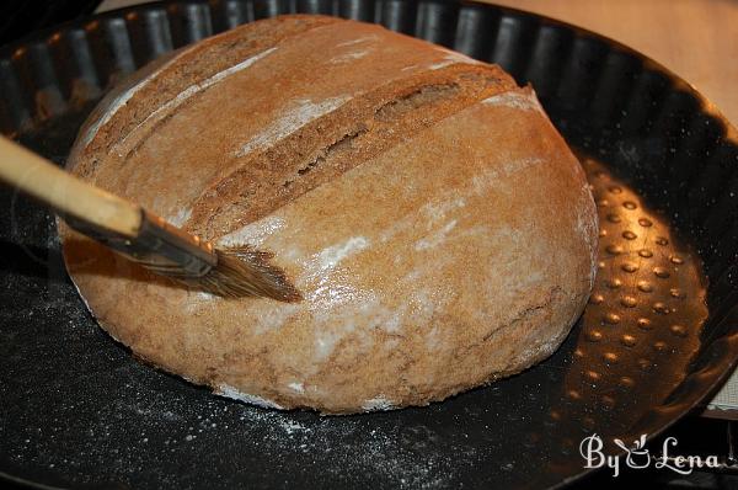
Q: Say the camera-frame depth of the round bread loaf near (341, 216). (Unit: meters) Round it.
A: 0.46
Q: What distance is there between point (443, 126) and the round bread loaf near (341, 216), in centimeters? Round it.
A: 6
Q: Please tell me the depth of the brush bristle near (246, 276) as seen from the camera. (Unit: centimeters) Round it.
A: 43
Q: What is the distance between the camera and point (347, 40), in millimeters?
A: 535
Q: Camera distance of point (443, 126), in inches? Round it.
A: 19
